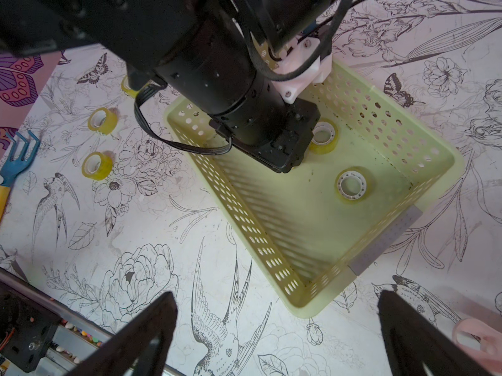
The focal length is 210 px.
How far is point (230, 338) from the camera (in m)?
0.27
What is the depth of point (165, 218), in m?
0.34
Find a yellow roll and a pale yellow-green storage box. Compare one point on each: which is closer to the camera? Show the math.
Yellow roll: pixel (96, 167), depth ~ 39.7 cm
Pale yellow-green storage box: pixel (313, 238), depth ~ 28.2 cm
Comparison: 28.2 < 39.7
Closer to the camera: pale yellow-green storage box
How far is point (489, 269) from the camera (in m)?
0.24
